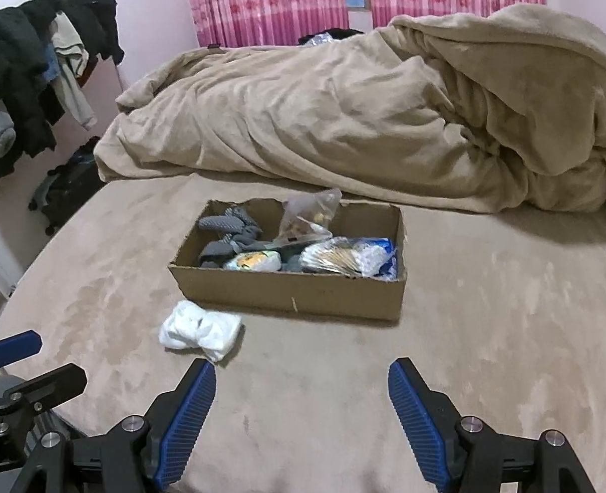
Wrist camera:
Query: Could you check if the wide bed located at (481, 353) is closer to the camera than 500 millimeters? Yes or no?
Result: yes
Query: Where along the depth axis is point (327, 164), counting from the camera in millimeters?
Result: 491 millimeters
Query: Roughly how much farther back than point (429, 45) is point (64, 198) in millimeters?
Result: 729 millimeters
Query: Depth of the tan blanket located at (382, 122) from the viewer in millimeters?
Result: 416 millimeters
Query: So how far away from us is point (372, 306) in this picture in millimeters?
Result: 300 millimeters
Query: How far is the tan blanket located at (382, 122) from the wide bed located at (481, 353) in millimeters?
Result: 333 millimeters
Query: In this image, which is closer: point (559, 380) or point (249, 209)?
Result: point (559, 380)
